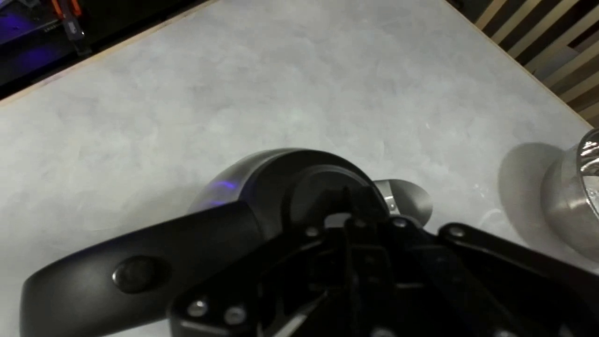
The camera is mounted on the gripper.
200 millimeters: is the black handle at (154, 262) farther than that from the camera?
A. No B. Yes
A

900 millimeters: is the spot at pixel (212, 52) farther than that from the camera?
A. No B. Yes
A

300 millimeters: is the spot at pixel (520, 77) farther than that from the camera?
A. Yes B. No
A

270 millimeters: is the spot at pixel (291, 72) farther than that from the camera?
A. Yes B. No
A

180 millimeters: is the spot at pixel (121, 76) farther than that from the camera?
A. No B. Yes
B

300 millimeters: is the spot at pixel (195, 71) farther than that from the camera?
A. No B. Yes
B

